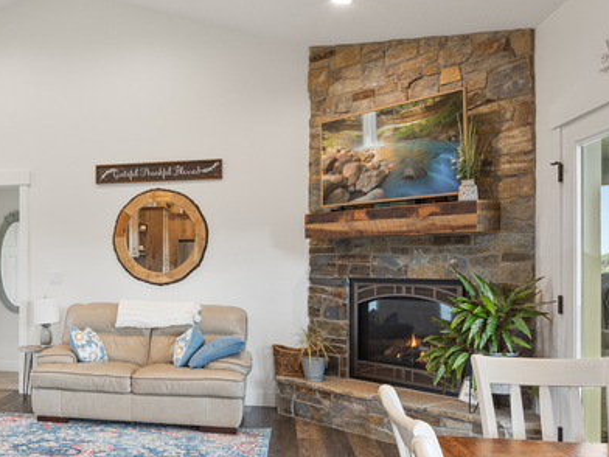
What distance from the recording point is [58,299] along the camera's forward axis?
229 inches

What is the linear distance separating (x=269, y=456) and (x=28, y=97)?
3.82m

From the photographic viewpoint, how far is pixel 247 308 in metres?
5.86

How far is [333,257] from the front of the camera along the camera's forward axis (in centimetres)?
574

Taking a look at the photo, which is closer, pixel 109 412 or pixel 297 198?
pixel 109 412

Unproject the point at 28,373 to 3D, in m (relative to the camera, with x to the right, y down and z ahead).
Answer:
(-2.50, 1.33, 5.70)

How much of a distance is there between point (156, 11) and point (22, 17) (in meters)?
1.28

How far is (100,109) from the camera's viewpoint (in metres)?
5.87

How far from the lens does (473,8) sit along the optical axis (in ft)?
15.8

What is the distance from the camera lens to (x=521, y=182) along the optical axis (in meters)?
4.98

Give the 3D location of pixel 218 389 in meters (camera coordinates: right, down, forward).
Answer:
(-0.64, 1.15, 4.82)

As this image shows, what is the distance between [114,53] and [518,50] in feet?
10.4

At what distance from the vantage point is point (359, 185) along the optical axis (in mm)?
5358

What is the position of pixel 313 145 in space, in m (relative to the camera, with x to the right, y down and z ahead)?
(0.01, -0.69, 5.85)

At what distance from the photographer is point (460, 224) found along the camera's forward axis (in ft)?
15.7

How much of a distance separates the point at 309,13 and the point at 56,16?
7.89 feet

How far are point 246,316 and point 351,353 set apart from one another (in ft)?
2.88

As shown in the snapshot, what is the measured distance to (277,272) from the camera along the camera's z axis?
5859 mm

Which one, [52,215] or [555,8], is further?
[52,215]

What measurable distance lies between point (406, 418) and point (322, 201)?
4.11 metres

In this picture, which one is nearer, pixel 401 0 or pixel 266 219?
pixel 401 0
